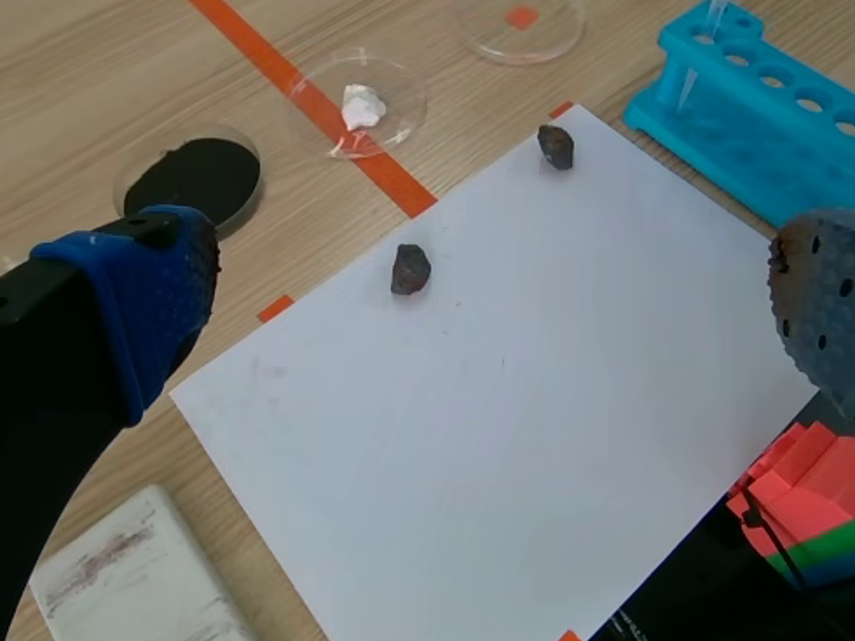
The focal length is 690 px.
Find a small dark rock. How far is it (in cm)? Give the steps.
Location: (410, 266)
Endpoints: (410, 245), (410, 294)
Apparent size = 294 - 245 = 49 px
Actual size: about 2.6 cm
Depth = focal length * actual size / apparent size = 690 * 2.6 / 49 = 36.6 cm
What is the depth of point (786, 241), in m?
0.107
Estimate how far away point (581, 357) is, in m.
0.344
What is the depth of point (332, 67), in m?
0.471
